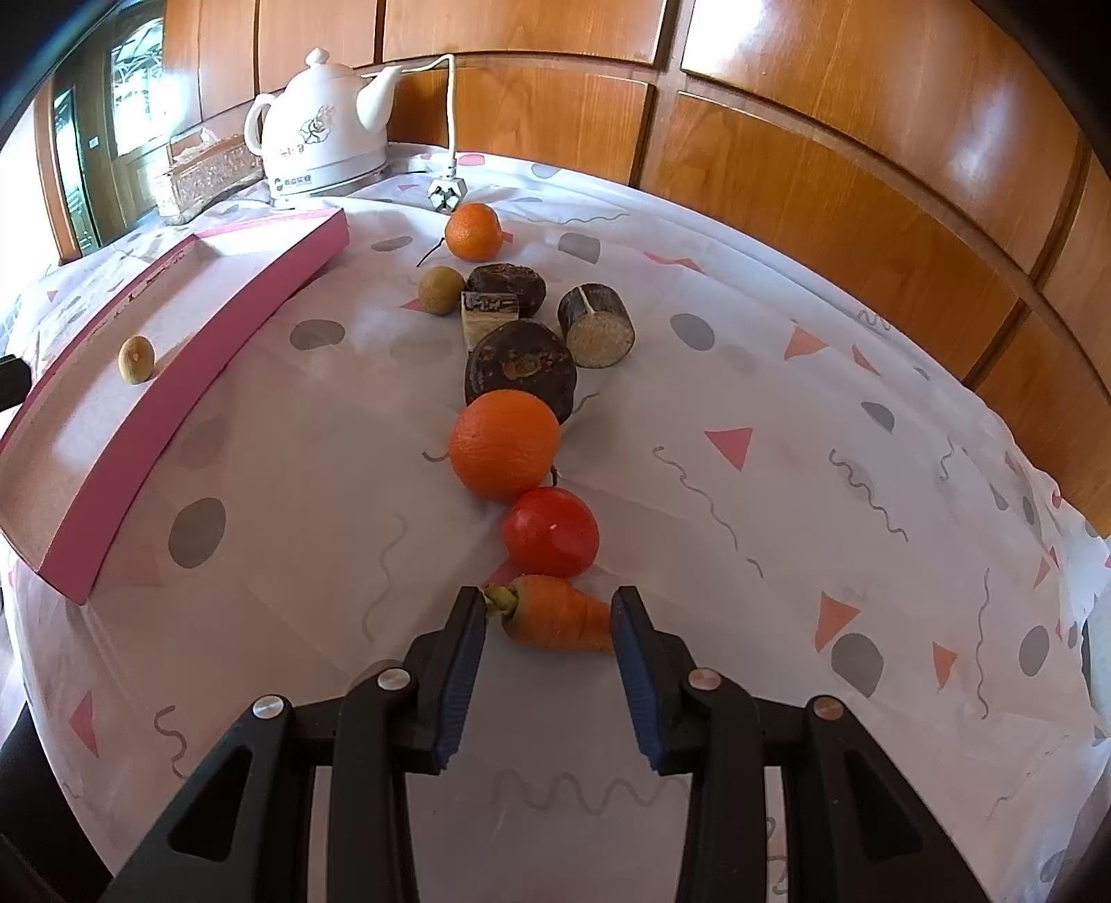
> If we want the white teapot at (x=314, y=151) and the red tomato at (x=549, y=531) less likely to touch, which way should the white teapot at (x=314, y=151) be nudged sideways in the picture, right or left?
left
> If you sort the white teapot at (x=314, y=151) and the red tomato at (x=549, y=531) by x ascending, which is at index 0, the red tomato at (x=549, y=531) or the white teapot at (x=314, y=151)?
the white teapot
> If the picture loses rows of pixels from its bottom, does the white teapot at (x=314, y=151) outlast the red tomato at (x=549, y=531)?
yes
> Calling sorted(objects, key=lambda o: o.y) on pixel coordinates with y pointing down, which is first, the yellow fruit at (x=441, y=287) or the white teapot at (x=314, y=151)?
the white teapot
